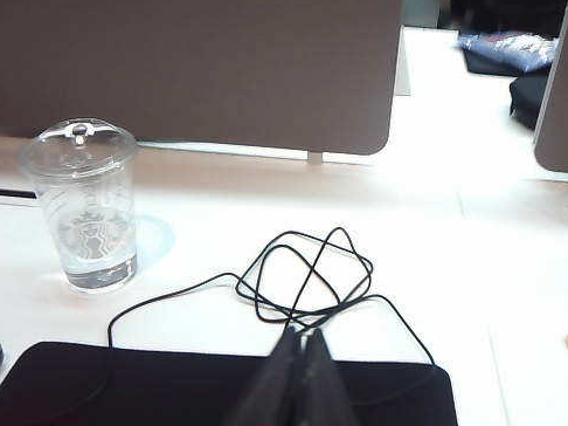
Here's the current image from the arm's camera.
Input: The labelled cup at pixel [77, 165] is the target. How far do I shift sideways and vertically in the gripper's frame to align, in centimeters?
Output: Left: 23.2 centimeters, then down: 16.9 centimeters
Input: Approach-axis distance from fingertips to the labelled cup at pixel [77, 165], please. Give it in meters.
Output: About 0.307 meters
